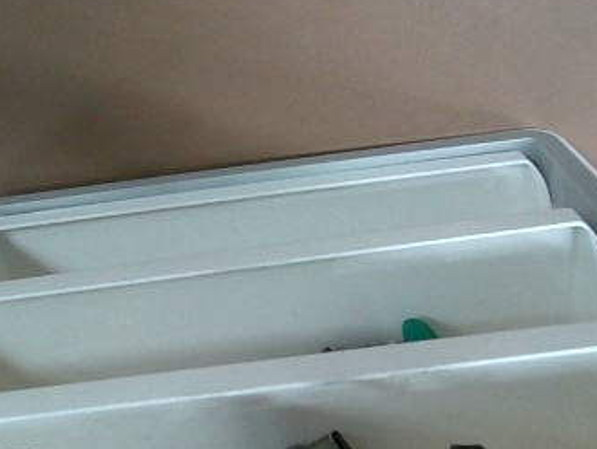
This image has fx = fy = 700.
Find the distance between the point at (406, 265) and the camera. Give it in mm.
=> 257 millimetres.
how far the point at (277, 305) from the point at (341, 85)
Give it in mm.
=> 109 millimetres.
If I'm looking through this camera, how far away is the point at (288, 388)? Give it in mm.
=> 195 millimetres.
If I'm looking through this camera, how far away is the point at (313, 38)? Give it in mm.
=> 305 millimetres.
